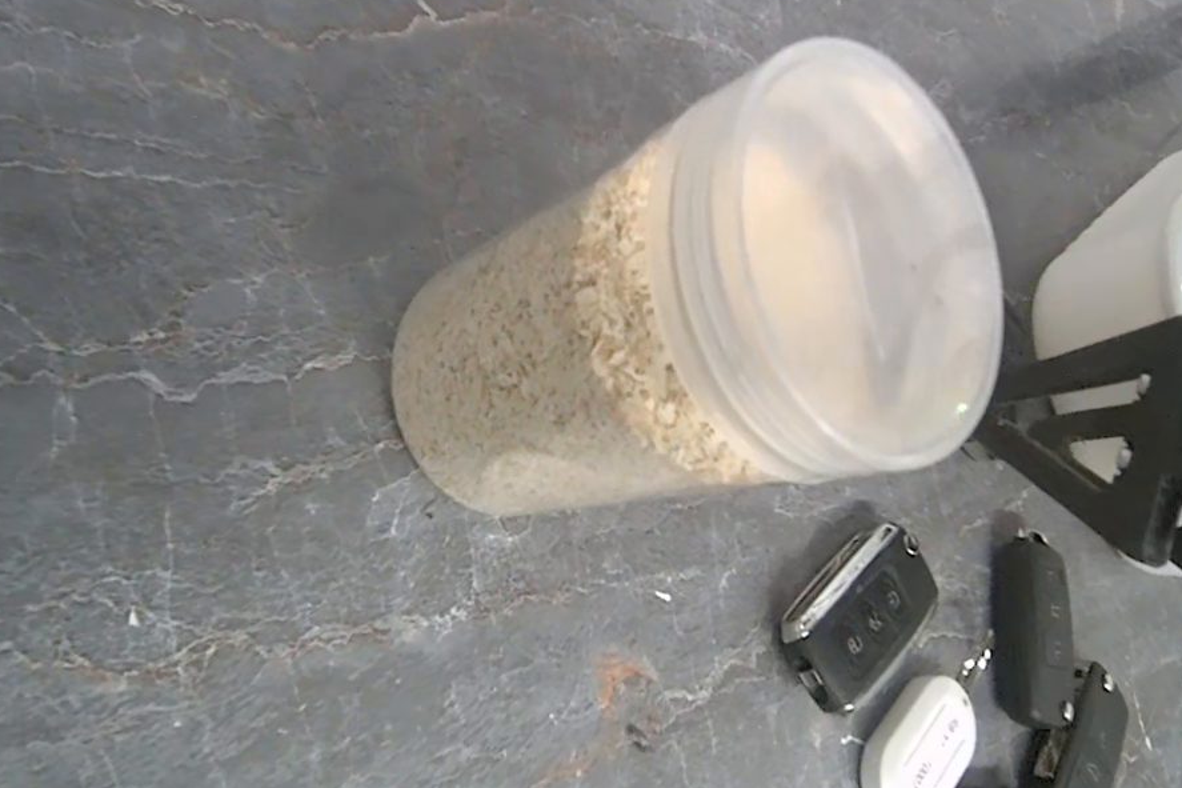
> Cutting away the image from the top down, is the frosted cup gone before the black car key @ (864,603)?
Yes.
> If the rule is 'grab the black car key @ (864,603) unless it is farther from the camera than the frosted cup', should the black car key @ (864,603) be grabbed?
No.
